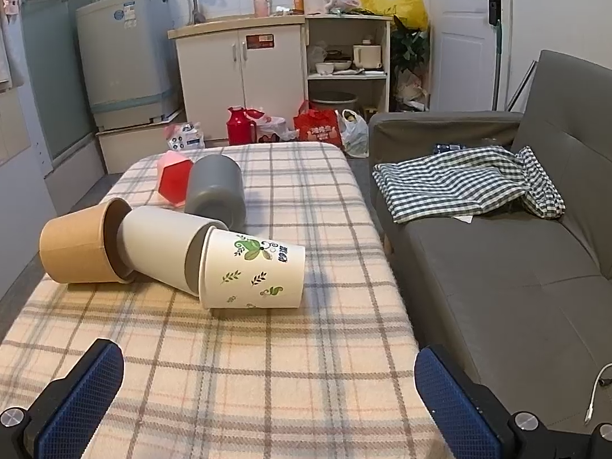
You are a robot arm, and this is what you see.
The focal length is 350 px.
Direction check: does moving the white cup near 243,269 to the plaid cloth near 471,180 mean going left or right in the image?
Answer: Right
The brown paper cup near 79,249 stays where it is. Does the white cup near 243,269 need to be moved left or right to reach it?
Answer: Left
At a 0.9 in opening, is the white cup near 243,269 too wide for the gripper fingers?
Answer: Yes
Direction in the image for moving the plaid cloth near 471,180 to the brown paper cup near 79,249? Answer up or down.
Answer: Down
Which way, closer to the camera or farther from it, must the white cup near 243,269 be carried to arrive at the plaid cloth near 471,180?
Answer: Farther
